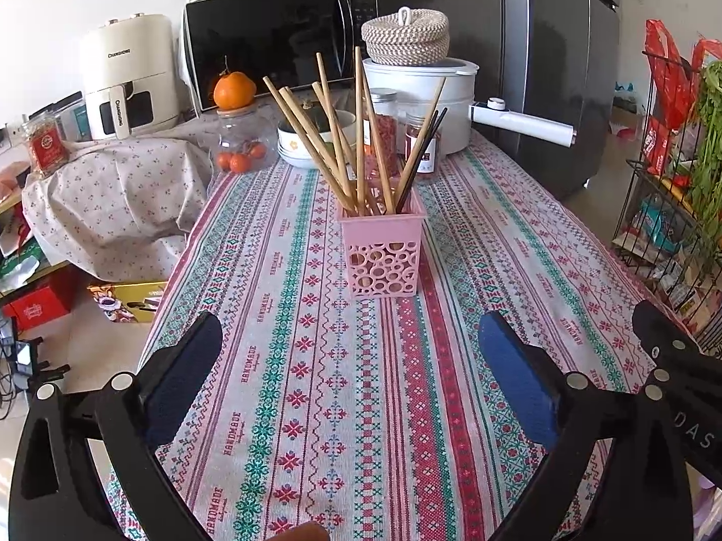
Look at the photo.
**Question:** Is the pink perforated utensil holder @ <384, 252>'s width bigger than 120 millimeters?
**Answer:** no

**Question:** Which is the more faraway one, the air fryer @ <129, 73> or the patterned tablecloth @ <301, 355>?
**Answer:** the air fryer

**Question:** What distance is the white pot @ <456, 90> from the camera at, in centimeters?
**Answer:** 50.4 centimeters

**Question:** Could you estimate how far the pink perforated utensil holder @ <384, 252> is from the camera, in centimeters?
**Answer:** 28.7 centimeters

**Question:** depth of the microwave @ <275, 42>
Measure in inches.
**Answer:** 23.3 inches

